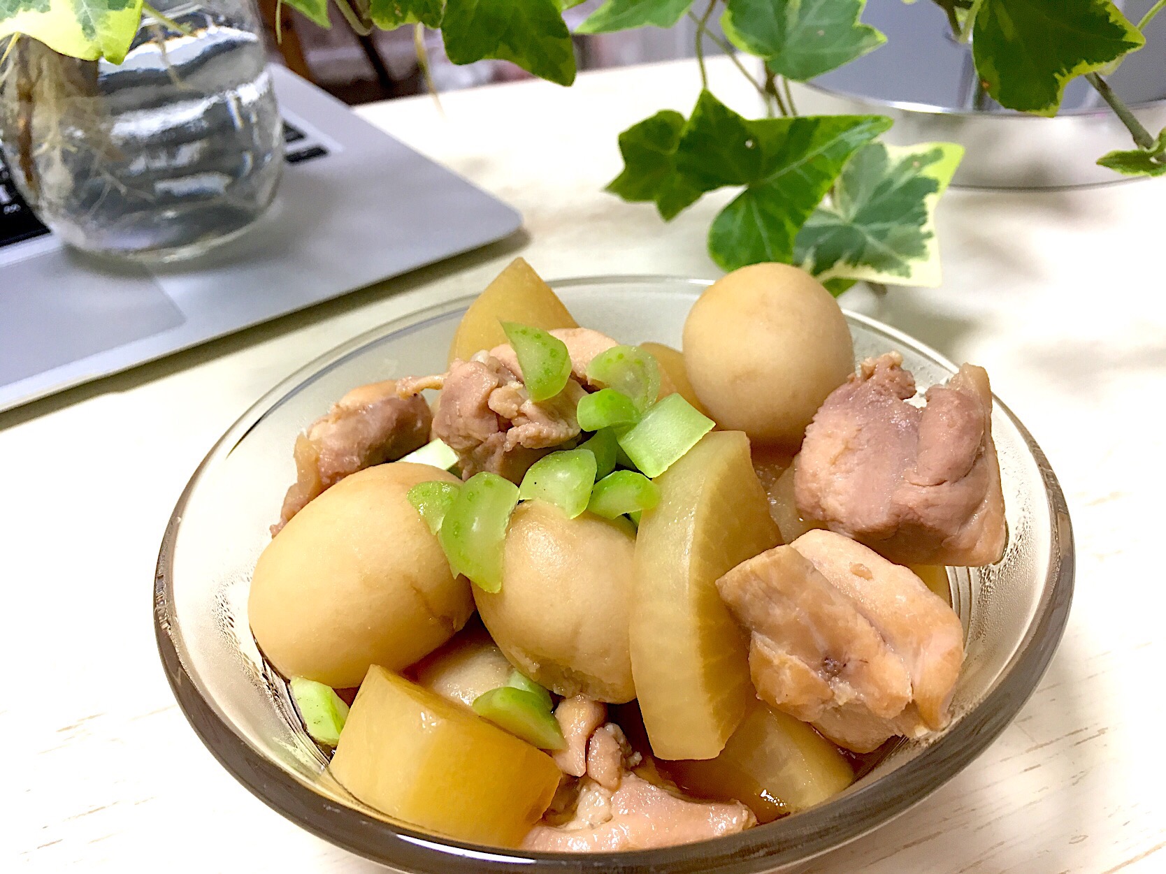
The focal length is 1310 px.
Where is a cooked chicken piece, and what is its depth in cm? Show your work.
Position in the image: (846, 640)
Opposite edges: (738, 565), (946, 710)
Apparent span = sqrt((946 - 738)^2 + (710 - 565)^2) = 254 px
True span: about 3.6 cm
Depth = focal length * true span / apparent span = 1310 * 3.6 / 254 = 18.6 cm
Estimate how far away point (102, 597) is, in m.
0.27
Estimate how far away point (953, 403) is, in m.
0.21
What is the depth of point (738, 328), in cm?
23.7
